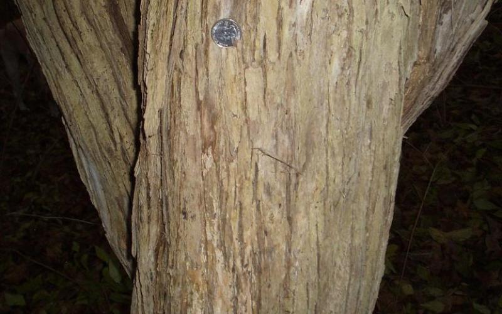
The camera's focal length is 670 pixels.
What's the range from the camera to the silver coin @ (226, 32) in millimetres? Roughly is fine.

around 532 mm

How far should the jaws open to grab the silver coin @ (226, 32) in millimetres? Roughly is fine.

around 24 mm

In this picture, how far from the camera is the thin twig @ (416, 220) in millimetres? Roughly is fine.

around 1247 mm

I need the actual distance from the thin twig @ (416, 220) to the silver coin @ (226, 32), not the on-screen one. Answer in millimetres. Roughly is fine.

around 817 mm

